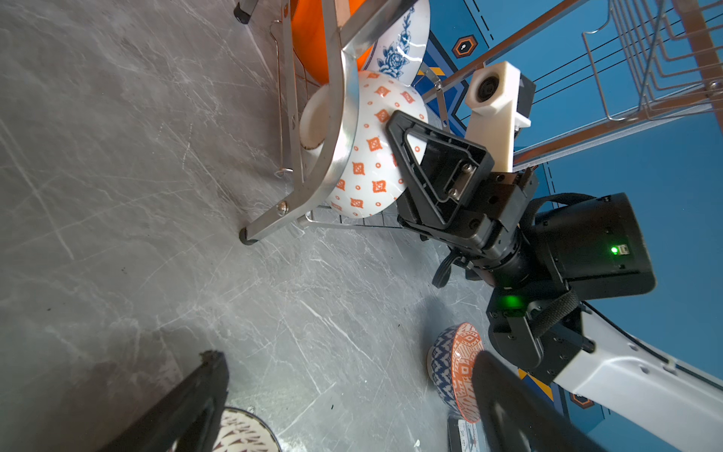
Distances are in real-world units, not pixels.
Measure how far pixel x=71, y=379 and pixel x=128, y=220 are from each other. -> around 9.2 cm
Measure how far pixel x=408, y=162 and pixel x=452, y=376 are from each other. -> around 28.1 cm
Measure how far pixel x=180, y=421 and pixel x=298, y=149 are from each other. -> around 15.5 cm
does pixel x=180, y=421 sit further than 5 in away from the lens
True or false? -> false
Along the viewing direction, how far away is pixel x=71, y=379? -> around 14.6 cm
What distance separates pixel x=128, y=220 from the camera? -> around 17.7 cm
